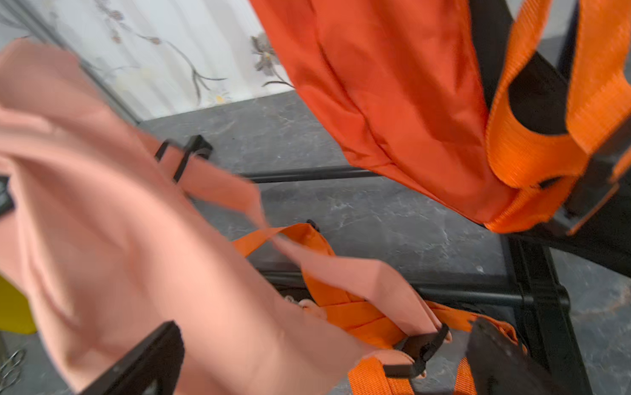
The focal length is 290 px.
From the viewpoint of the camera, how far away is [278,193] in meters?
0.495

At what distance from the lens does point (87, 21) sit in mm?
651

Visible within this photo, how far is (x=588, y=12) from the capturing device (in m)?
0.090

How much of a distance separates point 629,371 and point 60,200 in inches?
17.00

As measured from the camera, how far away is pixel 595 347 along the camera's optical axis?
261 millimetres

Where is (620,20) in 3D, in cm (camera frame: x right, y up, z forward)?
(10.4, 5.6, 9.3)

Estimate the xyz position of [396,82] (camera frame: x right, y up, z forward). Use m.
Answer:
(0.053, 0.070, 0.182)

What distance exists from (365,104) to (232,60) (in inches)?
22.80

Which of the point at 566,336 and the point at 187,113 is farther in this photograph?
the point at 187,113

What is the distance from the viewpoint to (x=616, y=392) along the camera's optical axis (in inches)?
9.62

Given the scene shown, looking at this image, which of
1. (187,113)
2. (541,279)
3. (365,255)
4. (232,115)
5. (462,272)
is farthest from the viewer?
(187,113)

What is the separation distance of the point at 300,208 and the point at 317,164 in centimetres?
8.9

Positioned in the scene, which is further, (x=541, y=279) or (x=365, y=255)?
(x=365, y=255)

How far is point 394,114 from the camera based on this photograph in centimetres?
19.6

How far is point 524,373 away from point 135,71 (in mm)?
921

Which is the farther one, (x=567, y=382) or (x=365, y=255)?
(x=365, y=255)

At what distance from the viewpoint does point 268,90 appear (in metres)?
0.718

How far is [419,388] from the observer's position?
288 millimetres

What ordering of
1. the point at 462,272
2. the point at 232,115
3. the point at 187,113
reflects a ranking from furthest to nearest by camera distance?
the point at 187,113
the point at 232,115
the point at 462,272

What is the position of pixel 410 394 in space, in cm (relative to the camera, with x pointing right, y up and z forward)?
(8.9, -17.2, 28.2)

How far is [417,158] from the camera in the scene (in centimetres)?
20.1

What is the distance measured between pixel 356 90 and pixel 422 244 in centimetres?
23.1

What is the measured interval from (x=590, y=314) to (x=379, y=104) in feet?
0.913
